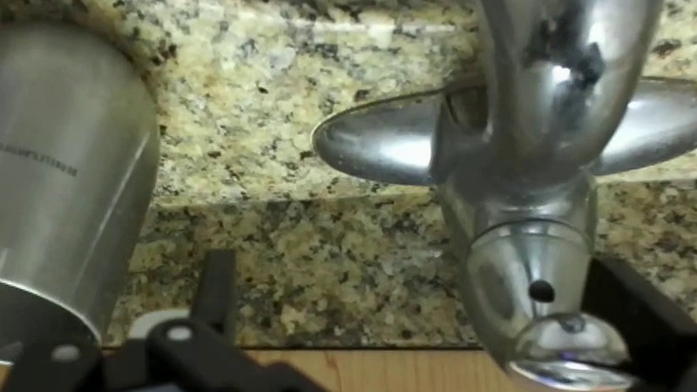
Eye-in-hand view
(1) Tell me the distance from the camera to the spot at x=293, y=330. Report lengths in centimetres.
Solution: About 28.0 centimeters.
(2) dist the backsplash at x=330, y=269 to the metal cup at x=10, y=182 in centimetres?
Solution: About 15.1 centimeters.
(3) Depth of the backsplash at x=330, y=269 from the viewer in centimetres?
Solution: About 29.3 centimeters.
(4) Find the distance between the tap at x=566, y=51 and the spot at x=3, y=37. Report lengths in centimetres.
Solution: About 17.8 centimeters.
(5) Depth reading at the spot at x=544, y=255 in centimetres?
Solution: About 19.9 centimeters.
